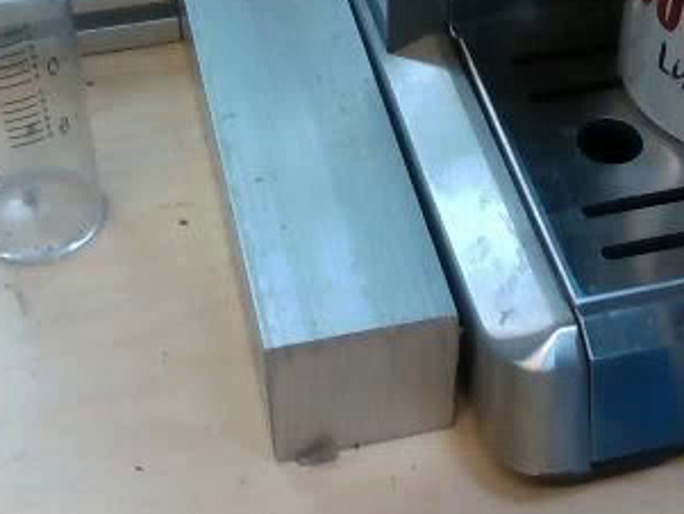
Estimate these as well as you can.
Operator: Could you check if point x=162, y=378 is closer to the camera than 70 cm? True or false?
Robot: True.
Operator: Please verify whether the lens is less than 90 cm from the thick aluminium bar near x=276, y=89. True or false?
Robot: True.
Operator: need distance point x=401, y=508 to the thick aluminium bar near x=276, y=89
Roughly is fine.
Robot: ~13 cm.
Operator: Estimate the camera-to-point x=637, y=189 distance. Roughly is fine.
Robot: ~37 cm.
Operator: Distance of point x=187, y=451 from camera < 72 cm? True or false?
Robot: True.
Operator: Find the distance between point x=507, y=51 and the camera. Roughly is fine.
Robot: ~41 cm.
